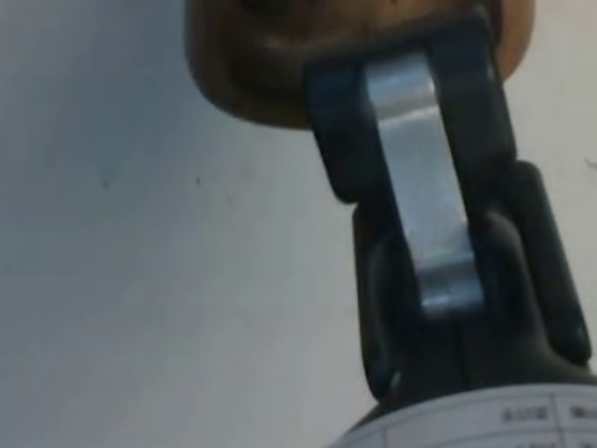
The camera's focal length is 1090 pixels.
Q: Depth to the spot at pixel (587, 20), please.
A: 369mm
Q: Work out how far the spot at pixel (9, 353) is from the camera's viewpoint.
A: 424mm
Q: Distance of the spot at pixel (94, 94) from camera < 600mm? (yes/no)
A: yes
Q: How far back from the lens is the spot at pixel (115, 134)?
A: 371mm
Q: Range to the spot at pixel (18, 132)?
A: 365mm
Q: what is distance between the spot at pixel (36, 11) and the spot at pixel (94, 94)
A: 34mm
Q: Tell me how far into the scene the spot at pixel (36, 11) sits, measured from the camera.
A: 341mm
Q: For this image, determine the depth of the spot at pixel (195, 89).
A: 365mm
